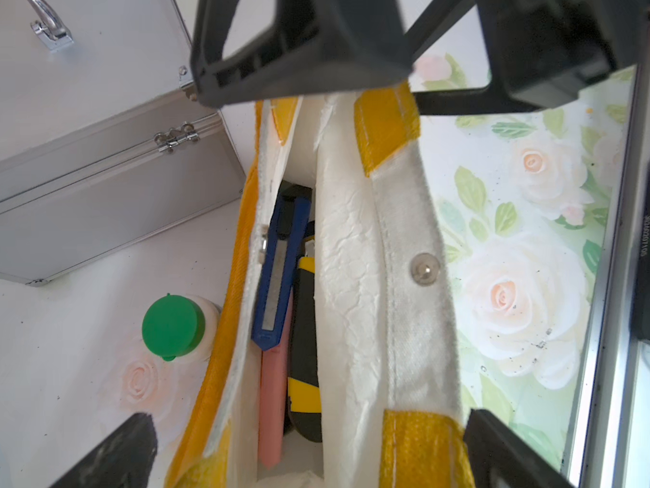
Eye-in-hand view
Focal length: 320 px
How far should you strafe to line up with the green cap near x=175, y=327?
Answer:
The sideways correction needed to align the end effector with the green cap near x=175, y=327 is 9.7 cm to the left.
What's the forward offset of the green cap near x=175, y=327 from the fingertips along the tool axis?
Answer:
The approach depth from the fingertips to the green cap near x=175, y=327 is about 11.8 cm.
